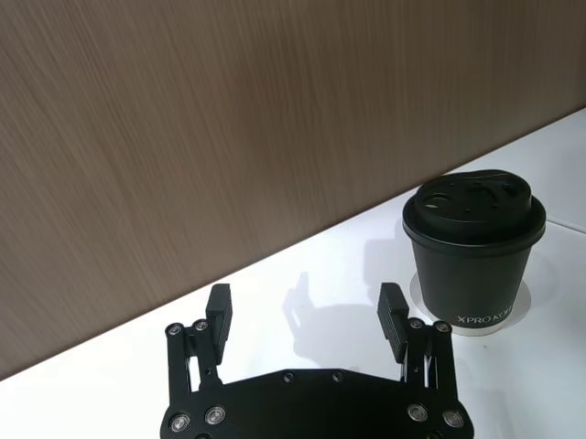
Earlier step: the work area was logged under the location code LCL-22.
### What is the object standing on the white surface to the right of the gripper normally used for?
It is normally used for holding a drink, such as coffee.

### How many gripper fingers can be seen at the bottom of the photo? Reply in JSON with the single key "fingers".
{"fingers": 2}

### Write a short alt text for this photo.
A black two-fingered gripper points toward a lidded black cup on a white surface beside a wood-grain panel.

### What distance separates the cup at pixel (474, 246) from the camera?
211 mm

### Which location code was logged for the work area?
The work area was logged under location code LCL-22.

